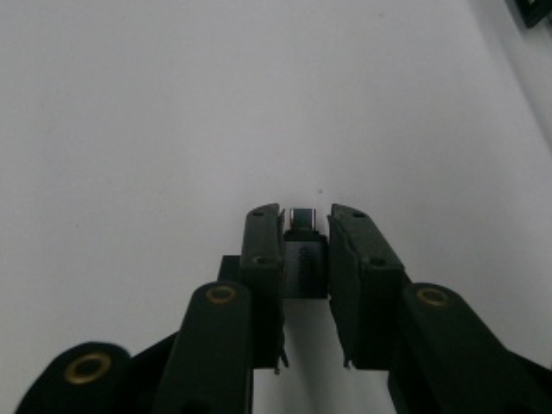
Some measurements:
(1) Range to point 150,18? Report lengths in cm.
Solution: 14.2 cm or so.
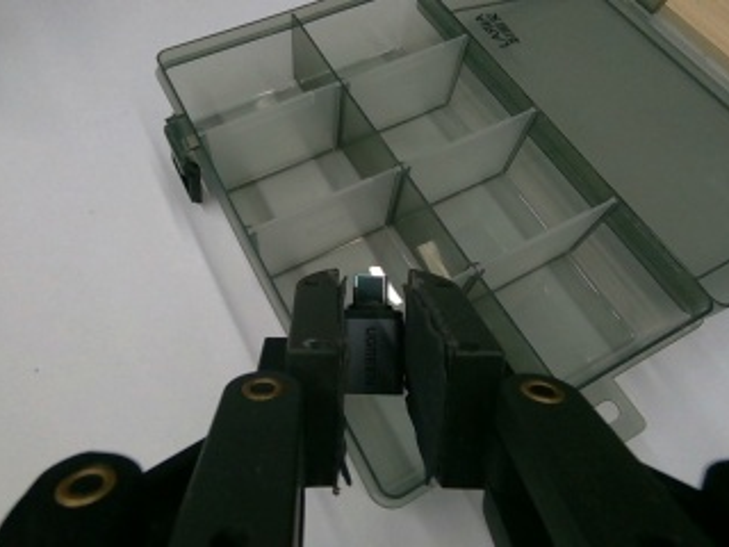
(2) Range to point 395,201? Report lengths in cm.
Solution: 20.3 cm or so.
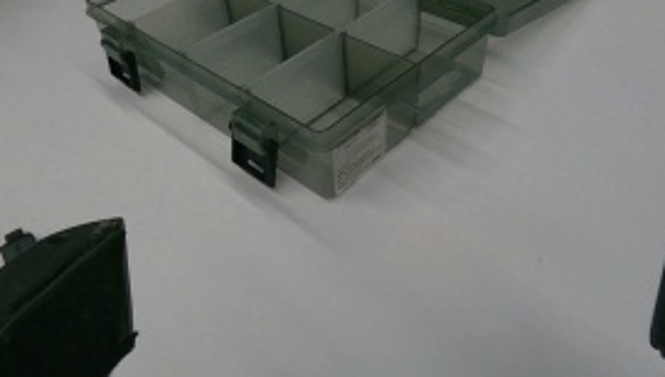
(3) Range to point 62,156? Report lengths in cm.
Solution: 28.0 cm or so.
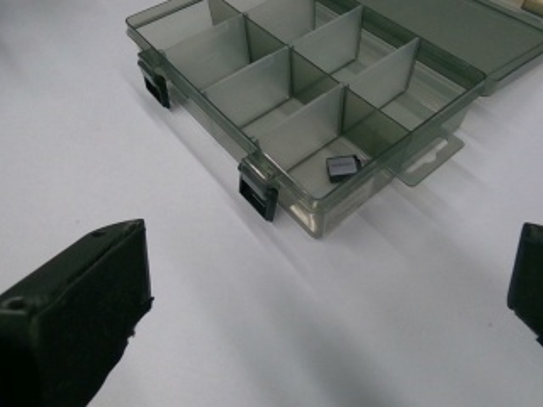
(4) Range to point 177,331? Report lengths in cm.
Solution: 17.9 cm or so.
